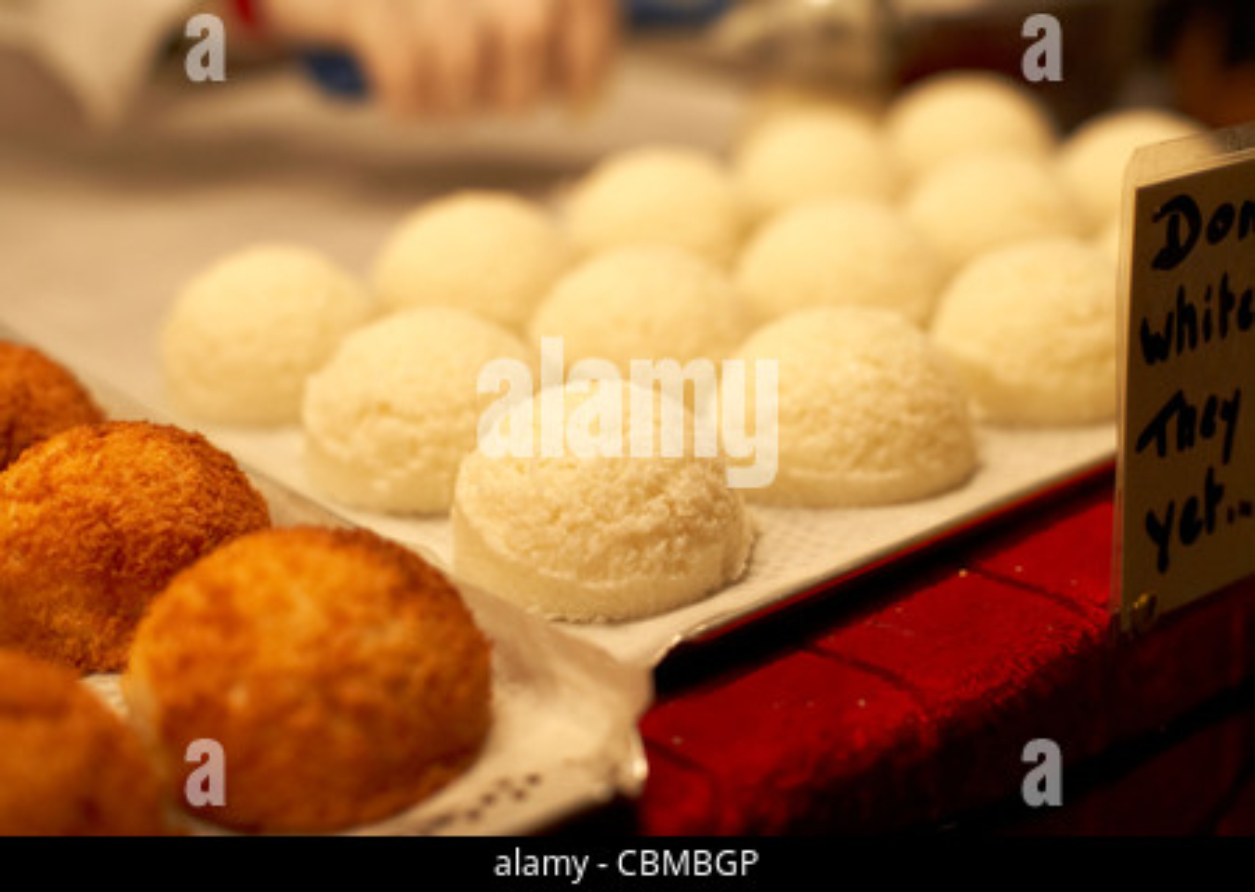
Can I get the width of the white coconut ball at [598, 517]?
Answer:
Around 72 mm.
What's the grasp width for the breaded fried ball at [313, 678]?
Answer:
Around 73 mm.
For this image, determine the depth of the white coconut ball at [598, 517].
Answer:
Around 494 mm.
